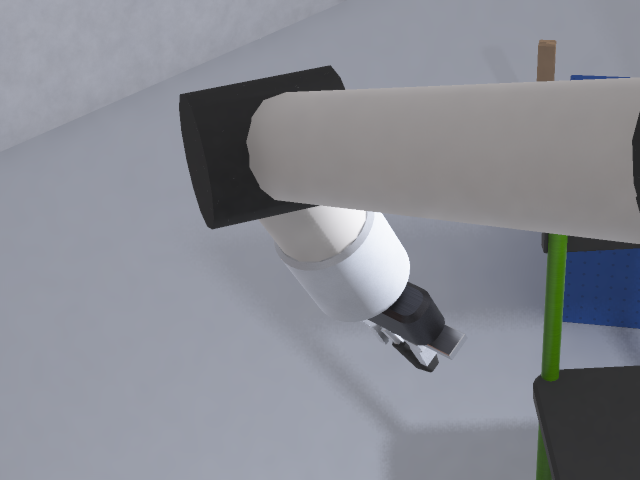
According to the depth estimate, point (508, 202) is 1.3 ft from the camera.
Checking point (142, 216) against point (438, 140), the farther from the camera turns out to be point (142, 216).
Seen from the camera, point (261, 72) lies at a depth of 13.1 ft.
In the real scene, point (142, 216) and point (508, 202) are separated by 9.4 ft, point to point.
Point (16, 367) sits 8.8 ft from the camera.
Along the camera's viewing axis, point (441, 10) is 14.3 ft out.
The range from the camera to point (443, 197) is 1.4 ft.
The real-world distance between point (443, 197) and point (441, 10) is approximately 13.2 ft.
